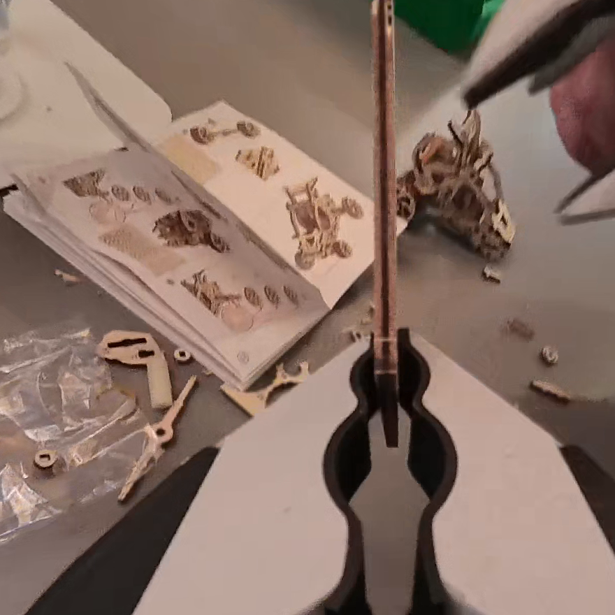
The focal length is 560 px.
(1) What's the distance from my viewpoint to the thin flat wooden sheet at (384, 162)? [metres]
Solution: It's roughly 0.115 metres from the lens.
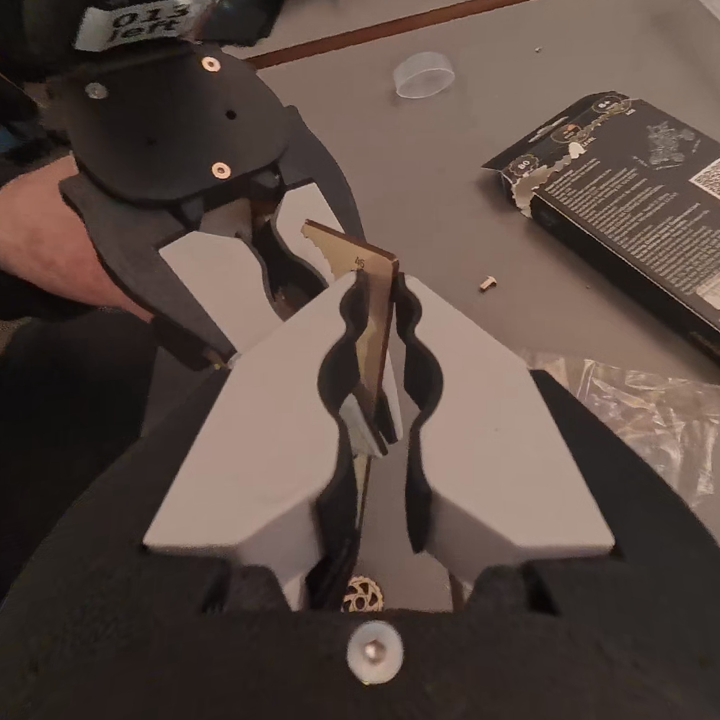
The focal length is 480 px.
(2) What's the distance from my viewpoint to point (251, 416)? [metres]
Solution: It's roughly 0.085 metres from the lens.
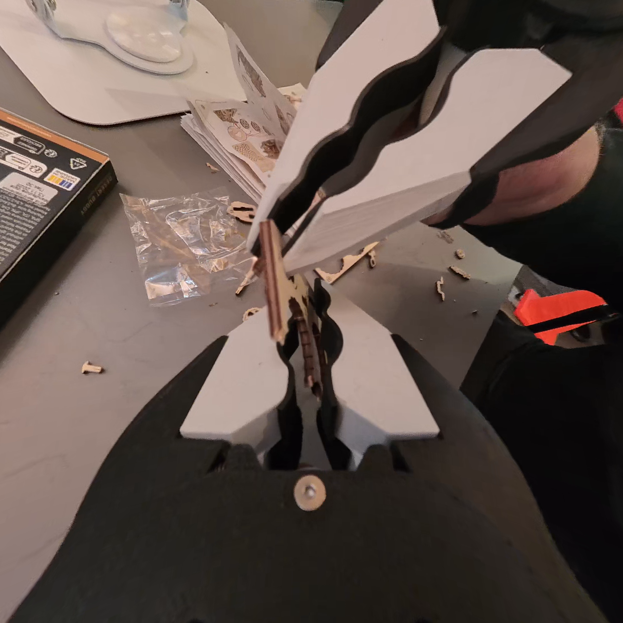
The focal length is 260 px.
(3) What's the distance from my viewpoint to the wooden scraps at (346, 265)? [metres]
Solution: It's roughly 0.263 metres from the lens.
